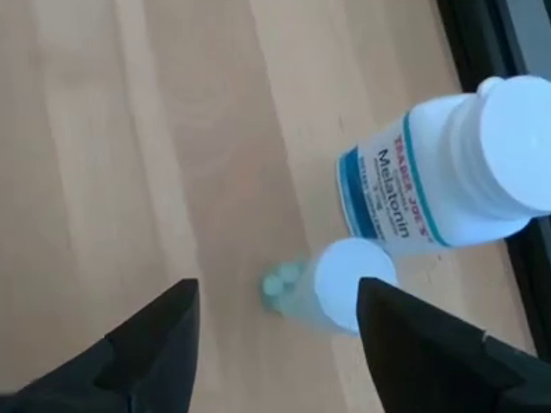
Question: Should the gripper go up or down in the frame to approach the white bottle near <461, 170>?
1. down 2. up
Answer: 2.

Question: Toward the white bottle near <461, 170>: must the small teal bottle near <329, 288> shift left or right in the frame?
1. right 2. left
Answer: 1.

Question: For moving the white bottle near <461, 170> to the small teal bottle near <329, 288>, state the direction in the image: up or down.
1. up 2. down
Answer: 2.

